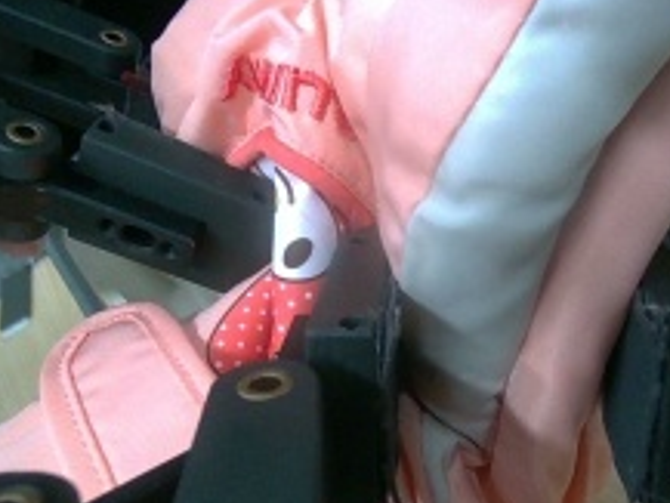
Q1. Compared with the glove @ (517, 66), is the spot at (254, 337) farther from the camera? True or false?
A1. true

Q2. The spot at (622, 276) is how far from the camera?
A2. 3.1 in, roughly.

Q3. Would the spot at (402, 140) be more than 1 in from the camera in this shot? True or false?
A3. true

Q4. In this picture, how far from the camera is the spot at (495, 418)?
A4. About 3.5 in.

